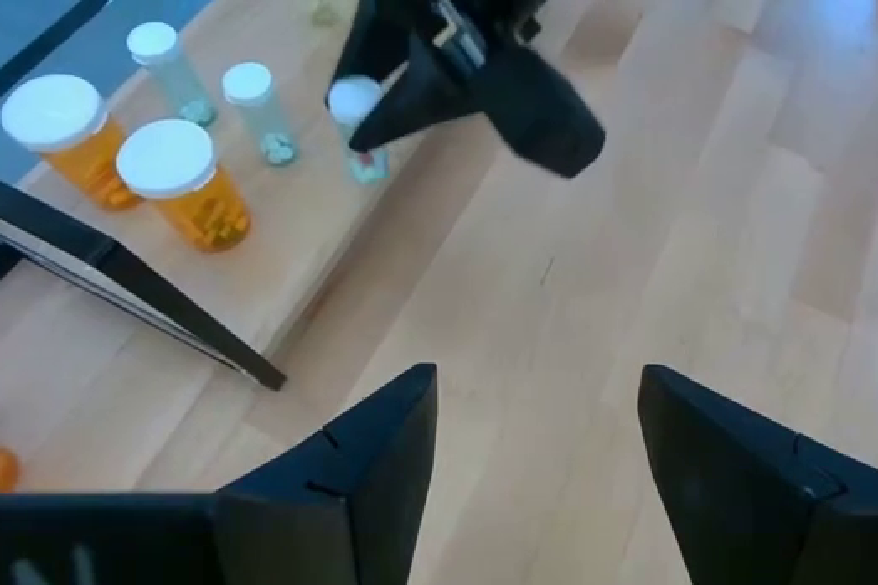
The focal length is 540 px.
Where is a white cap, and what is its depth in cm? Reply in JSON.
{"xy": [166, 161], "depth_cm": 26.4}
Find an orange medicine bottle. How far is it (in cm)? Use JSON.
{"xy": [57, 121], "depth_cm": 27.1}
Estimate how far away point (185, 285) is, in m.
0.311
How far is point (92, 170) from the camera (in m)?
0.297
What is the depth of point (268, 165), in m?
0.347
